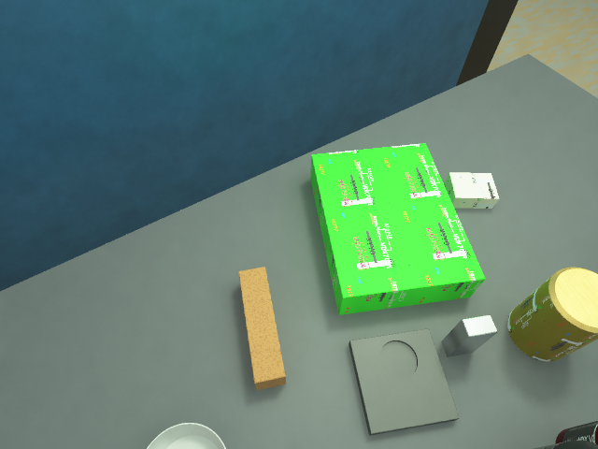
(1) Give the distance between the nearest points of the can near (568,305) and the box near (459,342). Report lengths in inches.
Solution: 2.1
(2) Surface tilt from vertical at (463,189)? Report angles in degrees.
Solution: 90
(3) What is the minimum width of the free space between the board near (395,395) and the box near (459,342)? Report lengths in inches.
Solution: 0.6
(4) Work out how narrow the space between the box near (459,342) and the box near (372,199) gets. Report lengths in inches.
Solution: 2.0
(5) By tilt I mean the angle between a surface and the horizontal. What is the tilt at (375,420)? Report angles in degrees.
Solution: 0
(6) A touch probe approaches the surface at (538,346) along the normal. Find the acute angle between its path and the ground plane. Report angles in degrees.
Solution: 0
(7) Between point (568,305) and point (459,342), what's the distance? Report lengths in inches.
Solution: 4.5
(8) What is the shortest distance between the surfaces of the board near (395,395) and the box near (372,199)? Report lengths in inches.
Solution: 1.5
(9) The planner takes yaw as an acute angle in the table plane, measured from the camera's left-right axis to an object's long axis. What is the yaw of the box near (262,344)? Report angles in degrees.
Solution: 78
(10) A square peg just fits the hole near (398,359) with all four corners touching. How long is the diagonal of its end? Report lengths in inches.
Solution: 1.8
